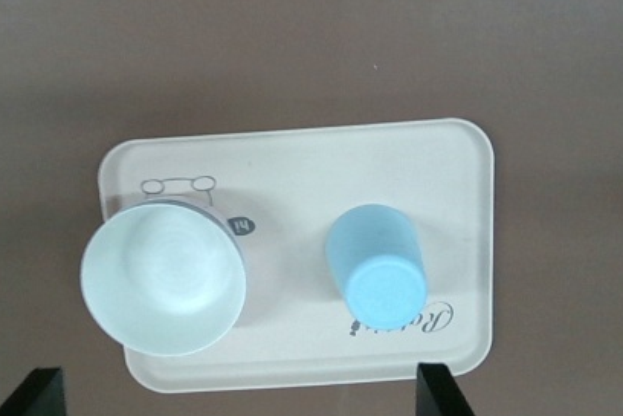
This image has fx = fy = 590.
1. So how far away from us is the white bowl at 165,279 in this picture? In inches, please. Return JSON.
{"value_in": 18.5}
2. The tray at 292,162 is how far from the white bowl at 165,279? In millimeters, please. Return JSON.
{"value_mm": 136}
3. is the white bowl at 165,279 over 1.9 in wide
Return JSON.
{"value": true}
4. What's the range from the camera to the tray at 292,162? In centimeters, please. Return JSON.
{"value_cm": 46.5}
